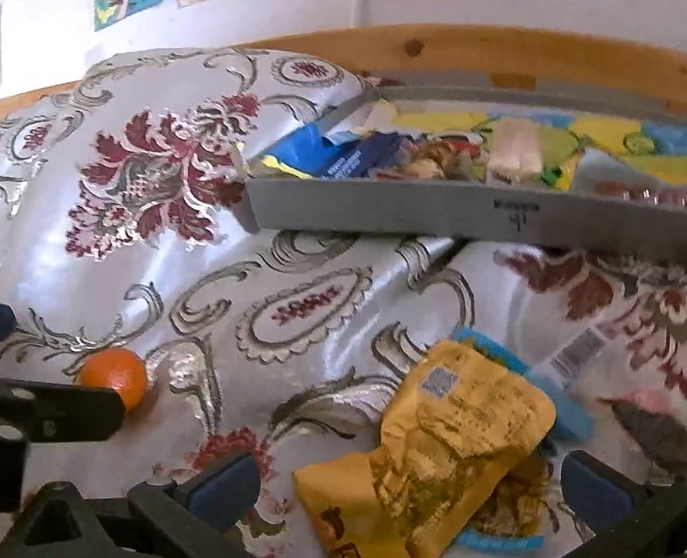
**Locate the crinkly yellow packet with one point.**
(442, 462)

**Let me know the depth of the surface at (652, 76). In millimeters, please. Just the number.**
361

